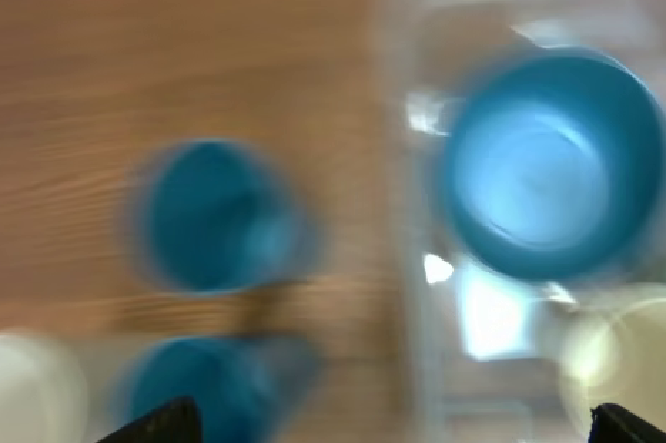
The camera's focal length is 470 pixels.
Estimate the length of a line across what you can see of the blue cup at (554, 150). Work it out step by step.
Real size ≈ 16.4 cm
Edges: (554, 49), (554, 279)
Size in the image = 279 - 49 = 230 px
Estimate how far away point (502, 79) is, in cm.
33.7
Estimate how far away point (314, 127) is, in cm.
42.9
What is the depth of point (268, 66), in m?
0.436
